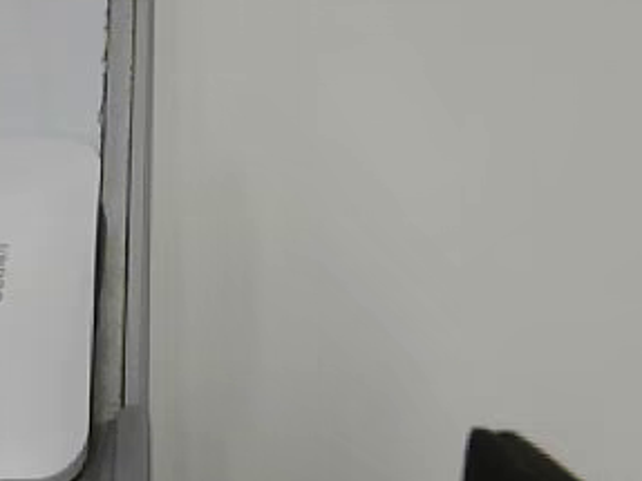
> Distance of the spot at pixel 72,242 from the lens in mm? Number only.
371
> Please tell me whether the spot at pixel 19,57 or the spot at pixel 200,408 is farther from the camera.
spot at pixel 19,57
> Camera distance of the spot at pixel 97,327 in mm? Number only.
361
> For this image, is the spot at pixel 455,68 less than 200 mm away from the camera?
no
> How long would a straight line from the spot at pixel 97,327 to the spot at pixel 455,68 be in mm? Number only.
193
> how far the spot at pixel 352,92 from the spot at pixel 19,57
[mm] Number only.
136
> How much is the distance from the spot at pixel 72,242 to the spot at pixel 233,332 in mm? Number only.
64
